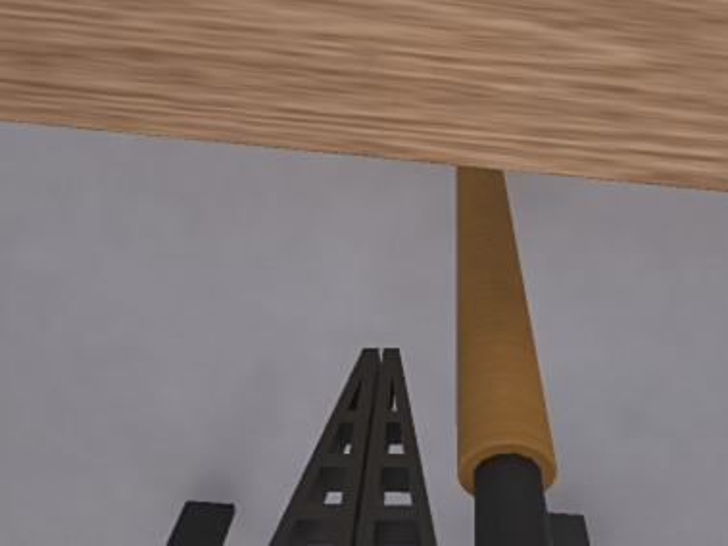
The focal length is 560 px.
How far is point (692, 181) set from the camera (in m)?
0.34

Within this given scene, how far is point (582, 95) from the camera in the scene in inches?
12.81

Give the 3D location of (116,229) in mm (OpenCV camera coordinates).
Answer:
(-554, -102, 1379)

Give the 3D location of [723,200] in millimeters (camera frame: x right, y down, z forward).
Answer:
(777, -156, 1117)

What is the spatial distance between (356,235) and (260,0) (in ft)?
3.20

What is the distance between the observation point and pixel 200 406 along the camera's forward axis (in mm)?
1681

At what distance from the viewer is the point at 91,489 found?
195.6 centimetres

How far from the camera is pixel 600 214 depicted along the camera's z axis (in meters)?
1.18

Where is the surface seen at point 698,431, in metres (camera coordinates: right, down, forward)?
(0.947, 0.451, 1.501)

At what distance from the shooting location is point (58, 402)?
173.9cm

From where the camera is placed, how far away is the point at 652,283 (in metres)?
1.26

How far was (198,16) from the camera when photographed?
13.26 inches

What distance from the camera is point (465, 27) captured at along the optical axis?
31.5 centimetres
